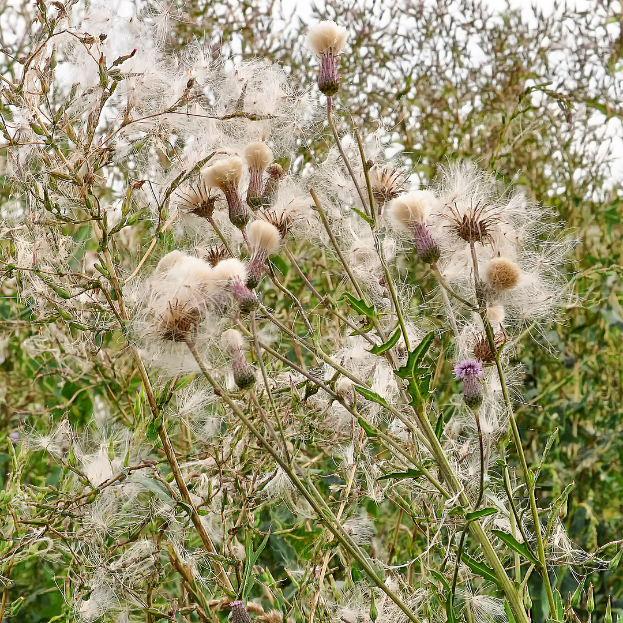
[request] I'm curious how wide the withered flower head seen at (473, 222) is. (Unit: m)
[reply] 0.021 m
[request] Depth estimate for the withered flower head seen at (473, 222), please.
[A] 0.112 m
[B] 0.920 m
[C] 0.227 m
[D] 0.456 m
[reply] [D] 0.456 m
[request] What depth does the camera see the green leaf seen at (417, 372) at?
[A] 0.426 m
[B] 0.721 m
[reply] [A] 0.426 m
